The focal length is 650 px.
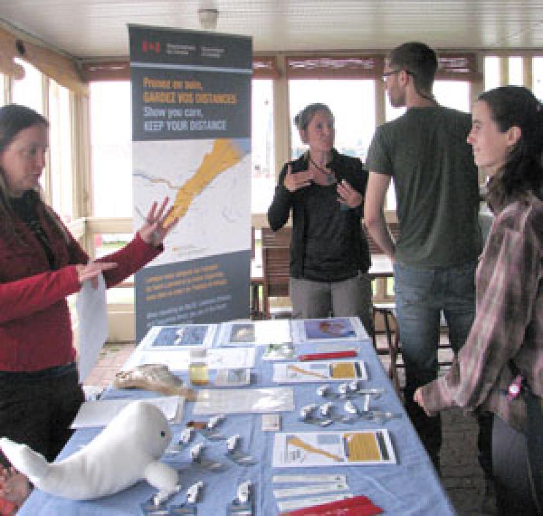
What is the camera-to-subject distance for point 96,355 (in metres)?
1.99

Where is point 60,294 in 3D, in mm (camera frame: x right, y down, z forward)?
(-552, 96, 1689)

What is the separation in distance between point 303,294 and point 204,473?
5.41 ft

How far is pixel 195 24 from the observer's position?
450 centimetres

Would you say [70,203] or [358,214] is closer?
[358,214]

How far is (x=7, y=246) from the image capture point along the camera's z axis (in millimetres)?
1755

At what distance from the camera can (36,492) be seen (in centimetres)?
132

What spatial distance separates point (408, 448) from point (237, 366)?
0.75 meters

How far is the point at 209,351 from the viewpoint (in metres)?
2.27

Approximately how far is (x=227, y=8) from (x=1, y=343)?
9.45 feet

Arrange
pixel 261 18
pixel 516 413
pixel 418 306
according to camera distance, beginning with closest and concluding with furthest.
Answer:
pixel 516 413 < pixel 418 306 < pixel 261 18

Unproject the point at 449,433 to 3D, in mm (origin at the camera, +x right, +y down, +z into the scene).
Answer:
(979, 961, 3539)

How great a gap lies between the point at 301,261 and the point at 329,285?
0.56 ft

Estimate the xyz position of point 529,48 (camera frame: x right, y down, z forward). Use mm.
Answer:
(2276, -1854, 5699)

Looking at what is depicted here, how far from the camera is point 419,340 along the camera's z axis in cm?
247

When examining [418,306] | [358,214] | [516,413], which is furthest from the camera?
[358,214]

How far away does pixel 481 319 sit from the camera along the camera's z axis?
1454 mm

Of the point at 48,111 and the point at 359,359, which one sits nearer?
the point at 359,359

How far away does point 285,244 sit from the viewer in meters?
5.20

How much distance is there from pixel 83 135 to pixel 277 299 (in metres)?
2.28

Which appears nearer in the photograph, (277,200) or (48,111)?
(277,200)

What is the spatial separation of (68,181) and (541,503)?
16.3ft

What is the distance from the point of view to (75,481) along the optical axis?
1247mm
